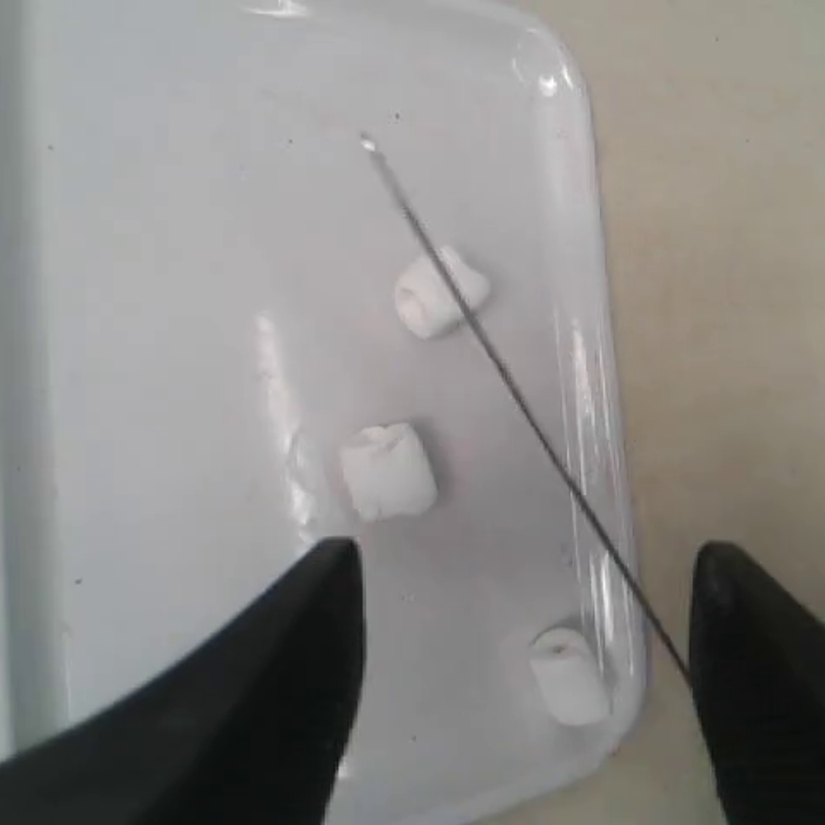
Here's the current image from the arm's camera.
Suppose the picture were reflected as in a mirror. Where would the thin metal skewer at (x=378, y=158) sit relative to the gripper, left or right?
right
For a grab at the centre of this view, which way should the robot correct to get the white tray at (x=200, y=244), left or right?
left
